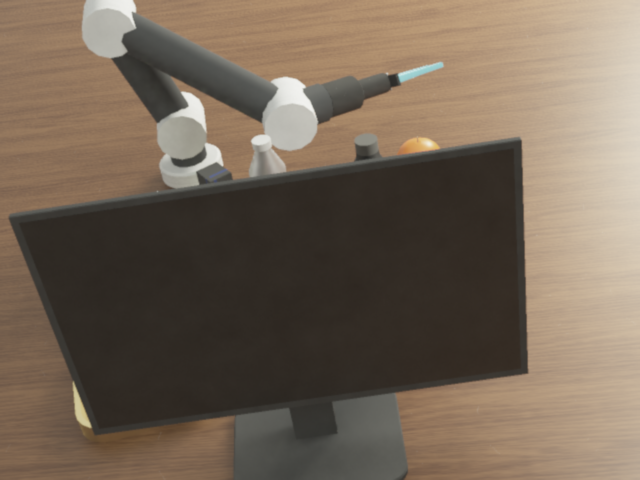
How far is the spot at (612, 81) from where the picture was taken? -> 1.95 m
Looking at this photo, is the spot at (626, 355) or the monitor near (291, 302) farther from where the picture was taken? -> The spot at (626, 355)
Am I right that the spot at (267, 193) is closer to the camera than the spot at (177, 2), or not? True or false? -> True
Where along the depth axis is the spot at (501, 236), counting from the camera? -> 1.12 m
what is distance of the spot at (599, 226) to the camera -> 1.59 m
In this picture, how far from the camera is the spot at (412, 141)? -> 1.74 m
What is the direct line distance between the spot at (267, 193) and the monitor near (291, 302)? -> 0.15 m
